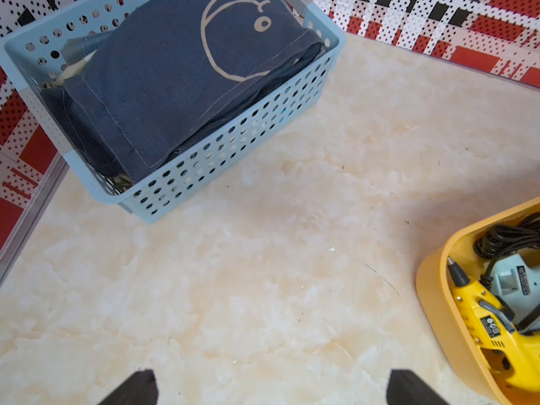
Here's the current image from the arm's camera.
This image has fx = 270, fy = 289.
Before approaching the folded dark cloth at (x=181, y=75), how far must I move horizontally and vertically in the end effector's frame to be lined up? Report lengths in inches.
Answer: 3.5 inches to the left / 3.7 inches up
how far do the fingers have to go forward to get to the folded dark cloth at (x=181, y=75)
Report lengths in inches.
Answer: about 9.7 inches
